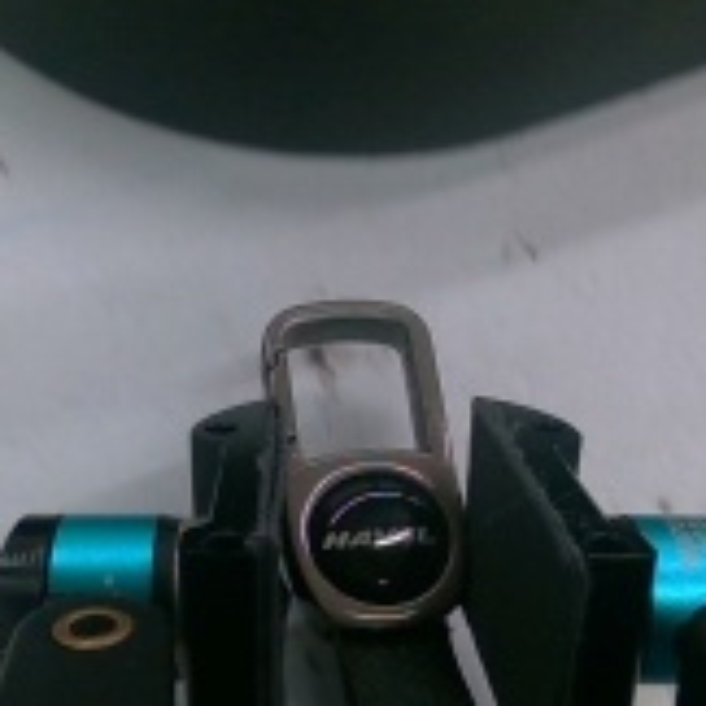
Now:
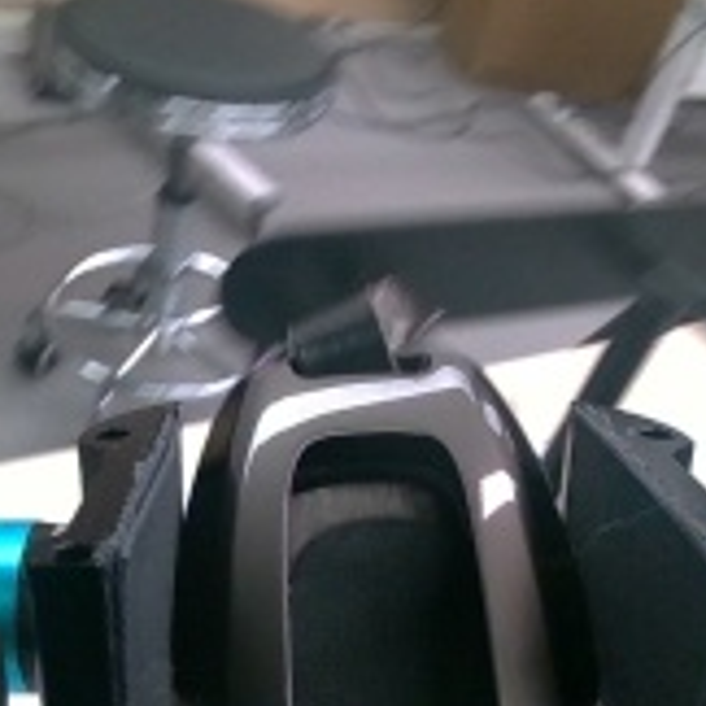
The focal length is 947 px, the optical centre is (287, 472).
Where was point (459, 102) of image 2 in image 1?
out of view
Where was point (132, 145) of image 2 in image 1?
out of view
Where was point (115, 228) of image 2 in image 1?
out of view
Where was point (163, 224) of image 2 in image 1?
out of view
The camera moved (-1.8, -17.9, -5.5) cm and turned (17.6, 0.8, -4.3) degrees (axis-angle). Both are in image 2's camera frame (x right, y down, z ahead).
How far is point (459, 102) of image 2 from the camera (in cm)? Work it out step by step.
In image 1: out of view, so can't triangulate
Depth ≈ 249.3 cm
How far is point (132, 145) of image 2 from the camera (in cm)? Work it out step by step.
In image 1: out of view, so can't triangulate
Depth ≈ 197.1 cm
